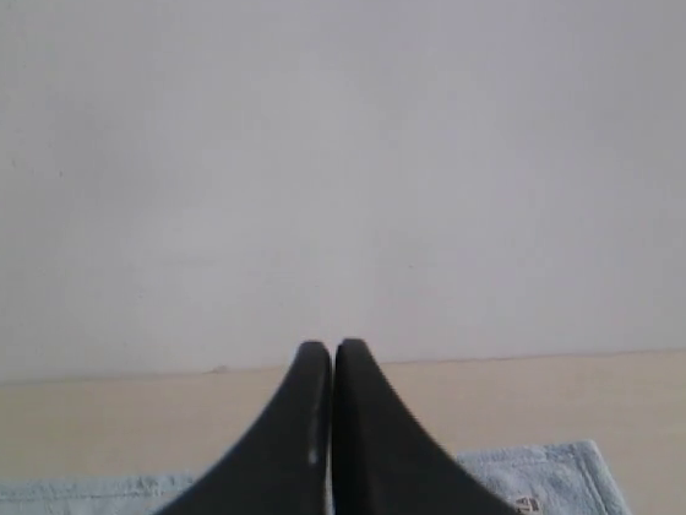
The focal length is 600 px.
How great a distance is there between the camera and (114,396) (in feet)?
2.320

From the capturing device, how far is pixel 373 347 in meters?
0.703

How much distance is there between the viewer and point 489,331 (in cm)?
68.2

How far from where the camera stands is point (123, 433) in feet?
2.110

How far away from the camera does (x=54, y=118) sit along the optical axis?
605mm

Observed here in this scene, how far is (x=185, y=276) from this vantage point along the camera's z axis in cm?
67.9

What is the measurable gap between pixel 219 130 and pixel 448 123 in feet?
0.747

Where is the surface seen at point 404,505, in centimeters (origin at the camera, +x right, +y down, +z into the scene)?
(0.7, 2.7, 6.8)

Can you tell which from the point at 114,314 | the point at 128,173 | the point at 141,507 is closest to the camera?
the point at 141,507

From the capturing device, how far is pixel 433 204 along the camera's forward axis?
2.038ft

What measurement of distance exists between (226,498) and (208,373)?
0.692 metres

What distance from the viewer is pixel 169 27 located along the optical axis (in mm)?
557

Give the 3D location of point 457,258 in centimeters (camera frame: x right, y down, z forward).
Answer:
(12.2, 0.0, 64.6)

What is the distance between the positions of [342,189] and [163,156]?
0.615 feet

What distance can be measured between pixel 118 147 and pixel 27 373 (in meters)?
0.324

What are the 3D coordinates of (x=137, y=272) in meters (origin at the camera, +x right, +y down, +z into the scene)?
(-0.230, 0.017, 0.680)

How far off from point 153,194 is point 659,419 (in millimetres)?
543

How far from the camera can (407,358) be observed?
70.6 cm

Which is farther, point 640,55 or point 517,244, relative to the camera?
point 517,244

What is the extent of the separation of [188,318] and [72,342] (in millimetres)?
146

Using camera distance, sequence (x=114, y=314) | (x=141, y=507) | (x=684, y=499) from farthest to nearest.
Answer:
(x=114, y=314) > (x=141, y=507) > (x=684, y=499)

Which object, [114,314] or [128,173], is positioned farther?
[114,314]

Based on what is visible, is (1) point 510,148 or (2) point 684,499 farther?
(1) point 510,148
